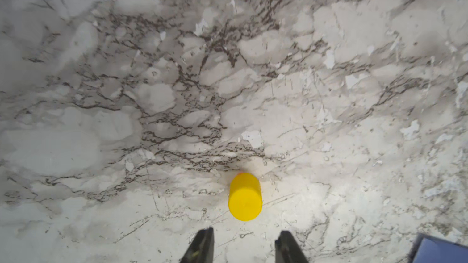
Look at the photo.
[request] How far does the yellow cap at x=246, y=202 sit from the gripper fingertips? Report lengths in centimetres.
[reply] 5.6 centimeters
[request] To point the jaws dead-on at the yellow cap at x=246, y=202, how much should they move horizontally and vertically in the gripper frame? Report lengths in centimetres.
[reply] right 0.3 centimeters, down 3.0 centimeters
